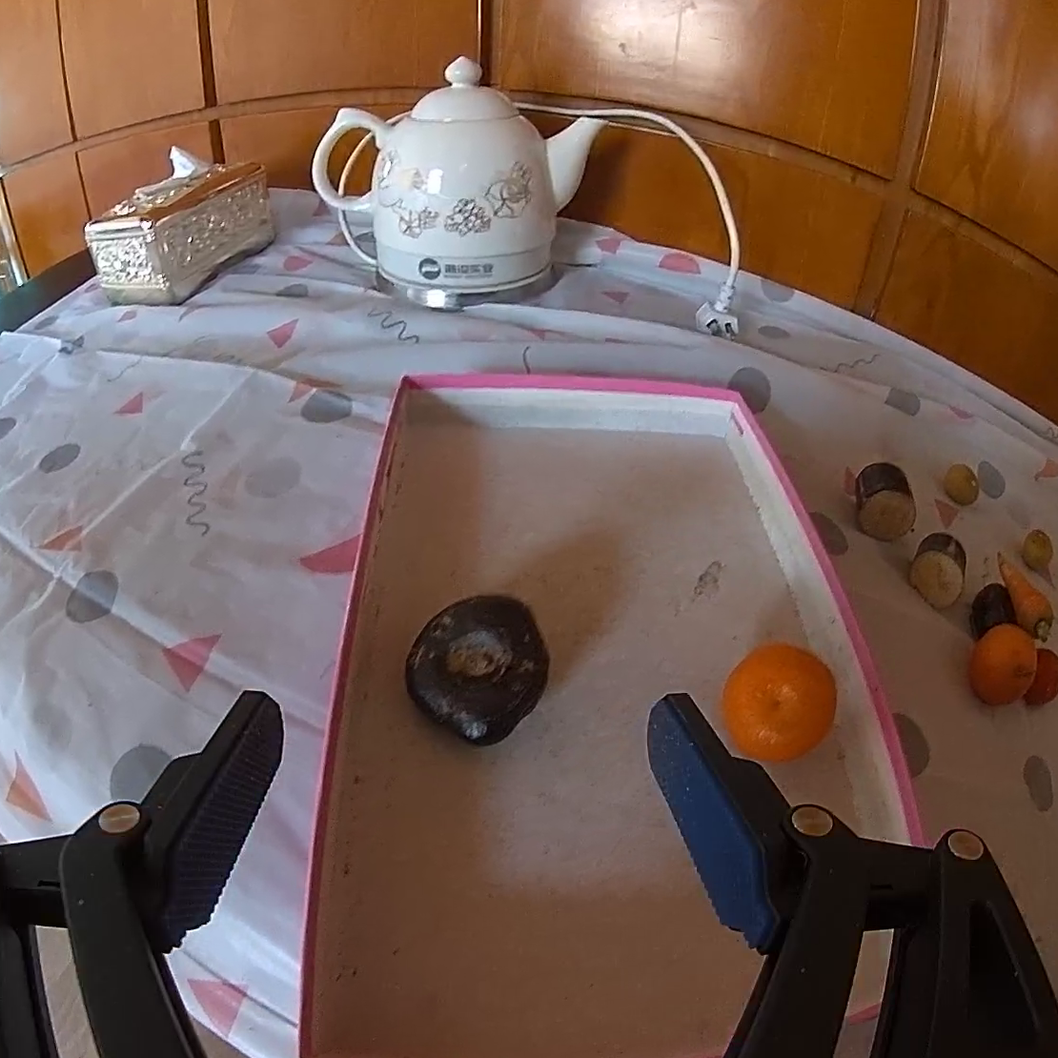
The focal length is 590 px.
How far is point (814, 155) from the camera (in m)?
0.350
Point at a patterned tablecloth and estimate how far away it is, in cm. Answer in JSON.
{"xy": [106, 486], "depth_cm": 28.9}
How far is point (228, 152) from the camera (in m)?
0.589
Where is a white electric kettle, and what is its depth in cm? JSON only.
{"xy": [462, 192], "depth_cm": 36.2}
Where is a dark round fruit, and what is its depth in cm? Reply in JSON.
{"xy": [478, 682], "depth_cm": 18.0}
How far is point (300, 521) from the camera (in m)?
0.268
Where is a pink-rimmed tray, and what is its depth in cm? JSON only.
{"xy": [372, 525], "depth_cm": 22.9}
